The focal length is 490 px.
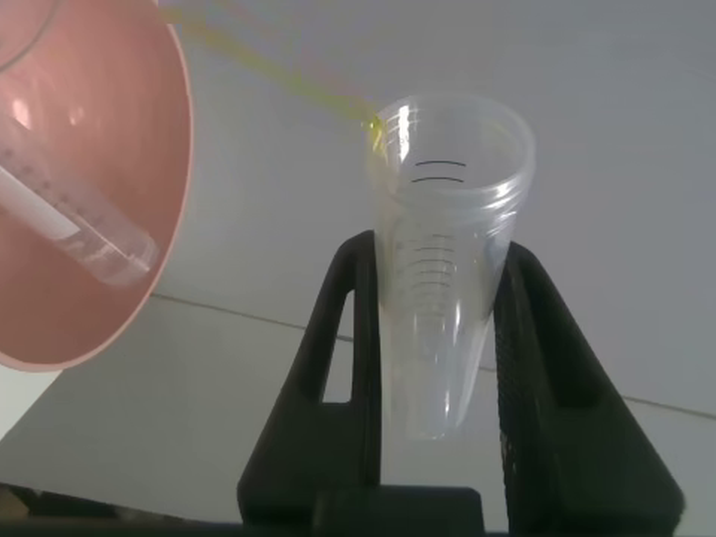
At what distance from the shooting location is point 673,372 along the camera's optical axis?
0.382m

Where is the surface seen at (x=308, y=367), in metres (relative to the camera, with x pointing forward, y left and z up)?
(0.090, 0.009, -0.018)

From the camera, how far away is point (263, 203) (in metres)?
0.344

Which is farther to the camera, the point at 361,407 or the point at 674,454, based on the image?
the point at 674,454

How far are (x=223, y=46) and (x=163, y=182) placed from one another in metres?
0.092

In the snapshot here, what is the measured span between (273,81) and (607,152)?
0.683ft

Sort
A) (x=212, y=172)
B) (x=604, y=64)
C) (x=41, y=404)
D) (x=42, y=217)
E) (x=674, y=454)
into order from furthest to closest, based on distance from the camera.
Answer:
(x=41, y=404) → (x=674, y=454) → (x=212, y=172) → (x=604, y=64) → (x=42, y=217)

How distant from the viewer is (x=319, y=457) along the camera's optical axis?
0.074 metres

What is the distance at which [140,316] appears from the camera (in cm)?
42.4

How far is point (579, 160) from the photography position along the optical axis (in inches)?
11.61

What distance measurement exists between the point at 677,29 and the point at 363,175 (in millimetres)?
195

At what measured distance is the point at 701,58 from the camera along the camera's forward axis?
0.826 ft

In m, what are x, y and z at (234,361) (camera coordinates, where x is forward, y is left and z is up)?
(0.445, 0.110, -0.084)

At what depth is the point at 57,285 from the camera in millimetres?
224

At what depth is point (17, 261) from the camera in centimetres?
21.8

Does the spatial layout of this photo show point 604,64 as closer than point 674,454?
Yes

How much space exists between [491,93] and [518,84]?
1.6cm

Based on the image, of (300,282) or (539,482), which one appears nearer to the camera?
(539,482)

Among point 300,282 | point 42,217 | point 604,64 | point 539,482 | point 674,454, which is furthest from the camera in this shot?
point 674,454

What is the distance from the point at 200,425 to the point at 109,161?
0.347 m

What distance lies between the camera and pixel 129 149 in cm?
24.6

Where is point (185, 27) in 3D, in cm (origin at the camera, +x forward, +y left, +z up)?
(28.2, 9.7, 13.6)
